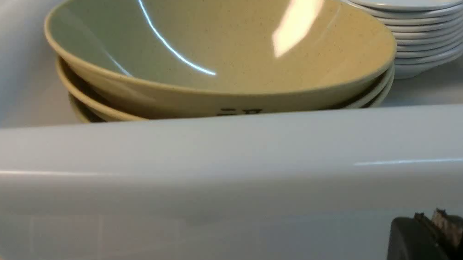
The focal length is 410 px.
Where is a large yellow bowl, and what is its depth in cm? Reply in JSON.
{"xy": [187, 47], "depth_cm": 33.8}
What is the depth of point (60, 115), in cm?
25.4
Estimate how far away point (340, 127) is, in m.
0.128
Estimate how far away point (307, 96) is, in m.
0.199
